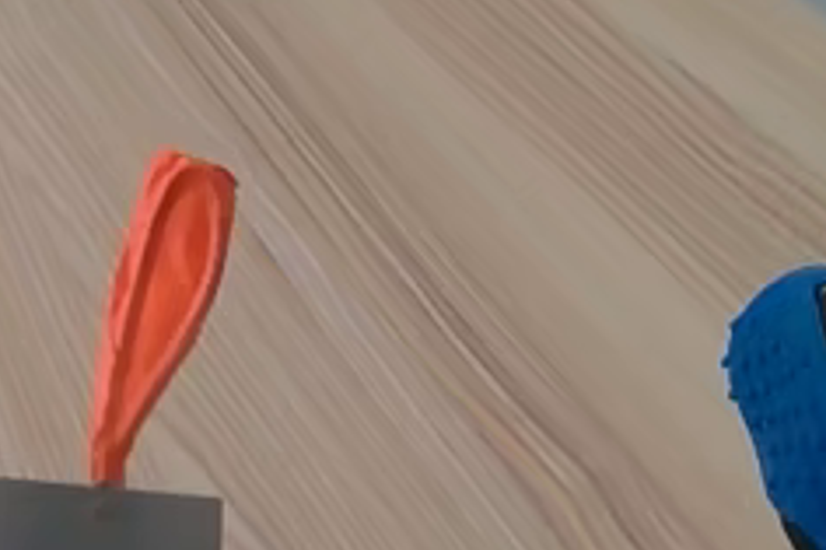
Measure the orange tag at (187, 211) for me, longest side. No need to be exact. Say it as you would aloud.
Two inches.

